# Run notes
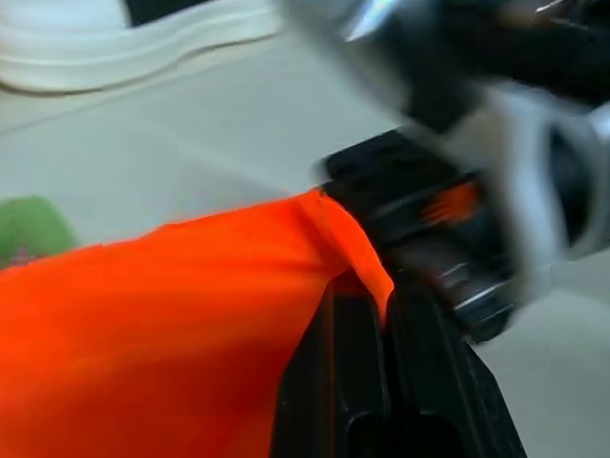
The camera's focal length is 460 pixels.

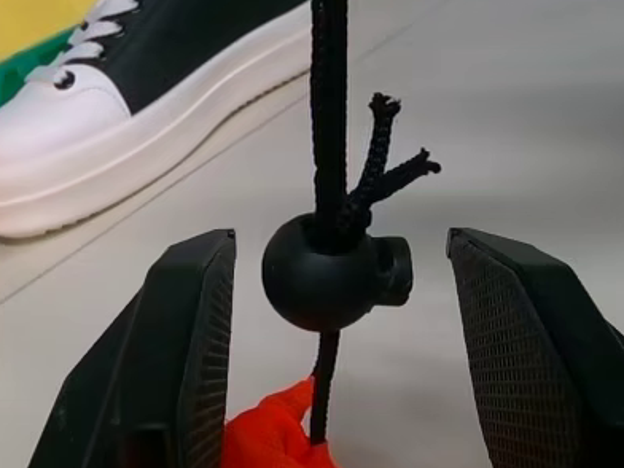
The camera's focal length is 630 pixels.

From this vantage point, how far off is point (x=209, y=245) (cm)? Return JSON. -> {"answer_cm": 10.1}
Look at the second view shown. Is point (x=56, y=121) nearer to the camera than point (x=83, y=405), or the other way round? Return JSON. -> {"answer": "point (x=83, y=405)"}
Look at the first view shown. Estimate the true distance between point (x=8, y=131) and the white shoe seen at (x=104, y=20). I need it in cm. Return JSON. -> {"answer_cm": 10.1}
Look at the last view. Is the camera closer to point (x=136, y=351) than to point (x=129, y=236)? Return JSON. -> {"answer": true}
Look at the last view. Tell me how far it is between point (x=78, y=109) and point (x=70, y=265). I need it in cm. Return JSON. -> {"answer_cm": 8.1}
